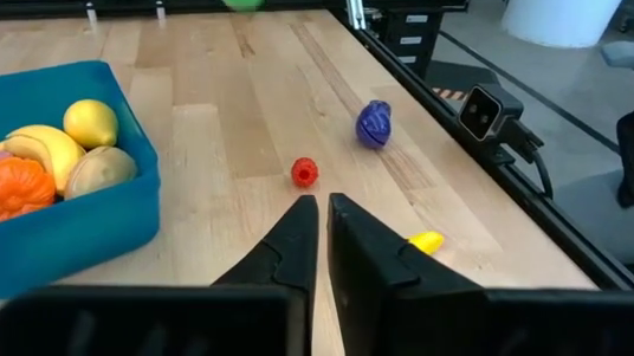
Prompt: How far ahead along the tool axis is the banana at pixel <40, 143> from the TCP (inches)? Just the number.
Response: 7.1

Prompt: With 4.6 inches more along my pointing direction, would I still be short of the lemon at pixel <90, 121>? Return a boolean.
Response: true

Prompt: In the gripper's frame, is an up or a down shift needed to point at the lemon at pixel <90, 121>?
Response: down

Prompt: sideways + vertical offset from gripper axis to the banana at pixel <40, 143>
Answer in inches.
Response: left by 8.0; down by 1.7

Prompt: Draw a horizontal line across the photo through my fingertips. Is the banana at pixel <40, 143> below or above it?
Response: above

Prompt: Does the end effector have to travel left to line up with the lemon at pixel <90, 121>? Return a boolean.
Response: true

